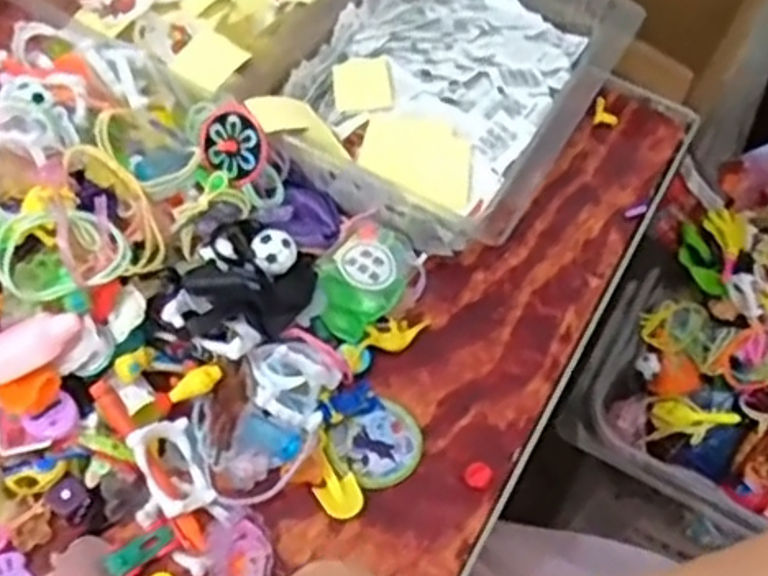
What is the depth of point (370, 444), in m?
0.45
